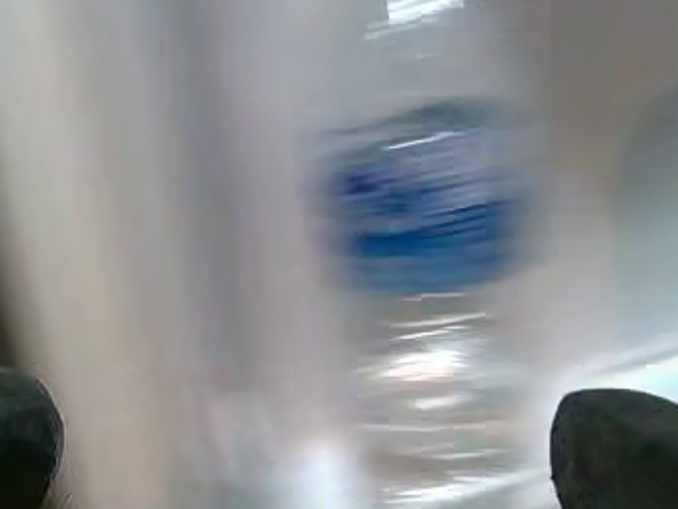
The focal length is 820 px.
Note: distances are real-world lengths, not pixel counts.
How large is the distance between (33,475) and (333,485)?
0.200 meters

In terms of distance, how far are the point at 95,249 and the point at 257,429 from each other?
0.078 m

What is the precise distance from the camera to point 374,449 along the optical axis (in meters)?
0.280

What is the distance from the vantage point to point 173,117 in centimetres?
23.6

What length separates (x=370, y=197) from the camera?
0.768 feet

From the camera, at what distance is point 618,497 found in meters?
0.087

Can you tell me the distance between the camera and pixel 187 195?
0.242 metres

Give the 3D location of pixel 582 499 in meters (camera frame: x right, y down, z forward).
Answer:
(0.028, 0.029, 0.096)

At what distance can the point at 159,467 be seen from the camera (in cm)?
27.2

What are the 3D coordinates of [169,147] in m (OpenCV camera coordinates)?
(-0.050, -0.031, 0.238)

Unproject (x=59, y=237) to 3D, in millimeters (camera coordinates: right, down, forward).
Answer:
(-88, -6, 249)

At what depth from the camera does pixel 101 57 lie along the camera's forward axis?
0.235 metres

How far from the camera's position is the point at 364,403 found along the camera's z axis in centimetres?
27.1

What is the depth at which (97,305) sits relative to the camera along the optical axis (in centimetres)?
25.8

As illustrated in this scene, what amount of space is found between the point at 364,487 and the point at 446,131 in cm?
12.8
